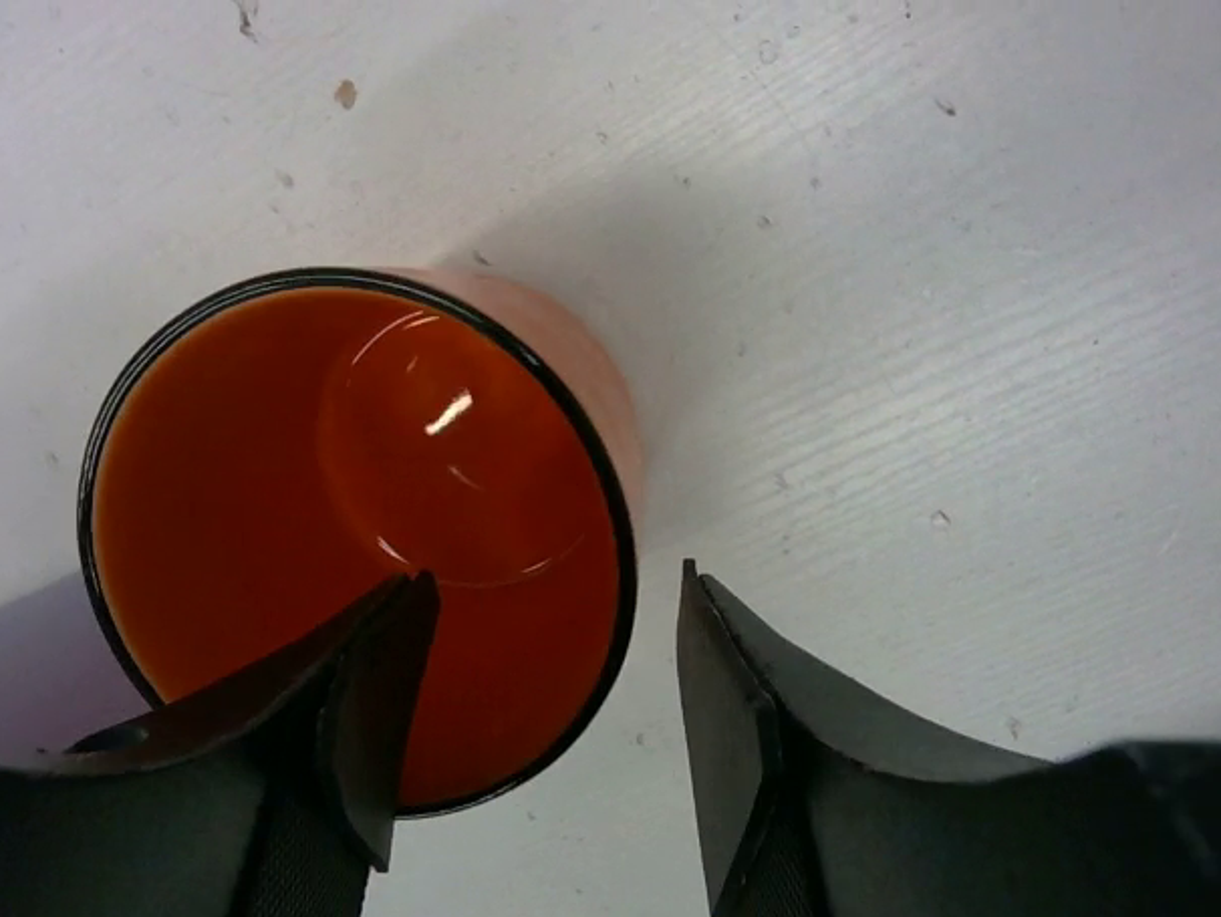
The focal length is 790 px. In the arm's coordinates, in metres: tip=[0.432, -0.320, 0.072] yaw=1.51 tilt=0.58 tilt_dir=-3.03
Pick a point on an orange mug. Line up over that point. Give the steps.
Orange mug: at (327, 432)
Spot straight below the gripper: (575, 534)
Error right in the image ≈ -0.058 m
Error up in the image ≈ 0.027 m
Image right, in the arm's axes = (cos(yaw), sin(yaw)) = (cos(1.51), sin(1.51)) = (0.061, 0.998)
Image up, in the arm's axes = (-sin(yaw), cos(yaw)) = (-0.998, 0.061)
Move = error right · image right + error up · image up = -0.058 · (0.061, 0.998) + 0.027 · (-0.998, 0.061) = (-0.030, -0.056) m
Goal = tip + move = (0.432, -0.320) + (-0.030, -0.056) = (0.402, -0.376) m
Length of the move = √((-0.030)² + (-0.056)²) = 0.064 m
Lined up before the move (within 0.02 m)? 0.064 ≥ 0.02, so no
